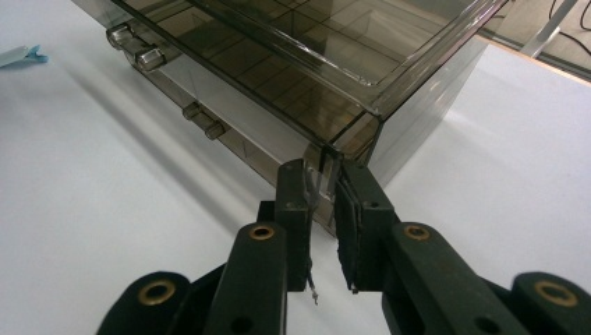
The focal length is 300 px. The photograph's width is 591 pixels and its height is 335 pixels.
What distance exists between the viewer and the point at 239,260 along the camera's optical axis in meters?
0.061

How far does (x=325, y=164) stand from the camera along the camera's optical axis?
0.090m

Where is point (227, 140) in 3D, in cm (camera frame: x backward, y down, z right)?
(-20.7, -1.8, -4.6)

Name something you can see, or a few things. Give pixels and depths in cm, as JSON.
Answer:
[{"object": "box", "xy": [293, 57], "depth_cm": 9.0}]

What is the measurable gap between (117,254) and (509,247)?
0.751 ft

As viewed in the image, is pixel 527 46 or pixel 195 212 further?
pixel 527 46

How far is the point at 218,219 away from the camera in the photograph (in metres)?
0.187

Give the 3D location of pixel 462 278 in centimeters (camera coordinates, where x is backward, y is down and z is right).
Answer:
(-5.6, 2.1, 3.1)

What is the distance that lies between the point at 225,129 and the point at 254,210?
5.6 centimetres

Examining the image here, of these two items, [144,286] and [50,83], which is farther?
[50,83]

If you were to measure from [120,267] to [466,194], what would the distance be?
0.215 m

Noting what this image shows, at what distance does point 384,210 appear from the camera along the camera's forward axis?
2.89 inches

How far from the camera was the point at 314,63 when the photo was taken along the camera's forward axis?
0.088 meters

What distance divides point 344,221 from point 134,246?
14.7cm

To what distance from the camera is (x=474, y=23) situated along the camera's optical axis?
109mm

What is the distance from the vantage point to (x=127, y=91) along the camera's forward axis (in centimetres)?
24.8

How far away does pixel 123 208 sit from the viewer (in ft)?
0.625

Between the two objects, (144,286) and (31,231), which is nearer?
(144,286)
